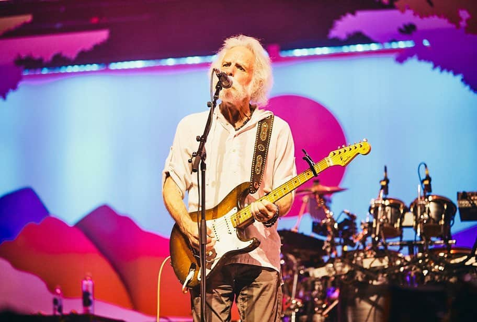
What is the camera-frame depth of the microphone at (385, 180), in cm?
682.8
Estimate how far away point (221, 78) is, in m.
3.533
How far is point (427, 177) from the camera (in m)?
6.738
